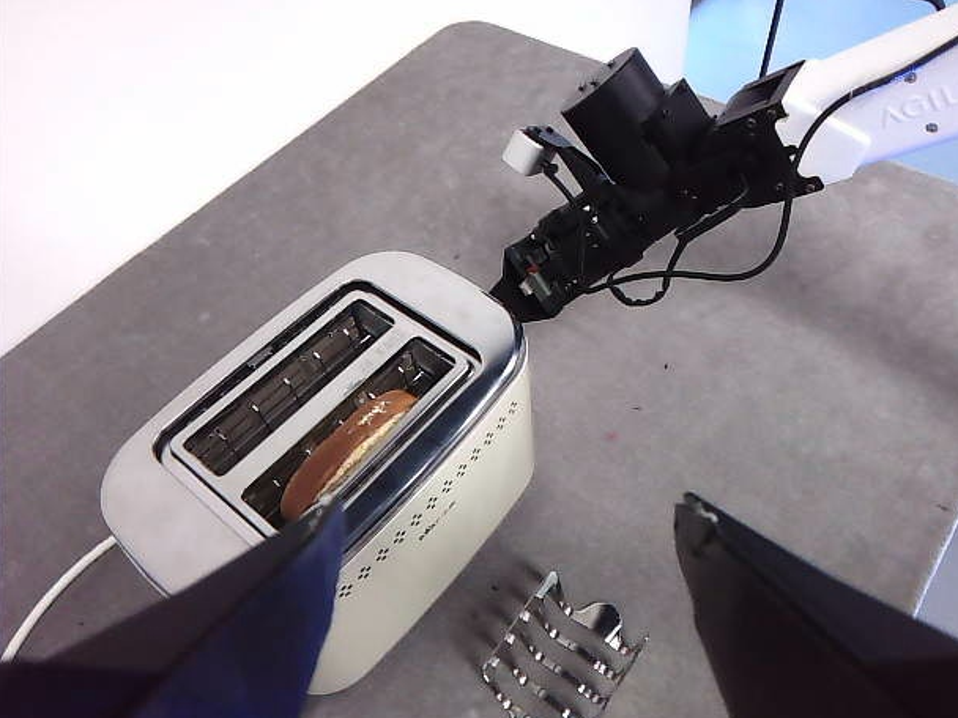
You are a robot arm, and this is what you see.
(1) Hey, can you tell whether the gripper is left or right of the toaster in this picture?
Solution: right
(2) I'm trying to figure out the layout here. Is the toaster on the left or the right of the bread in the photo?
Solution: left
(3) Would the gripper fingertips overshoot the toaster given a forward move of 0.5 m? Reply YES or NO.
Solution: YES.
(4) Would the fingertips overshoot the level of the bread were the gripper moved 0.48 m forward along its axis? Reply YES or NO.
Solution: YES.
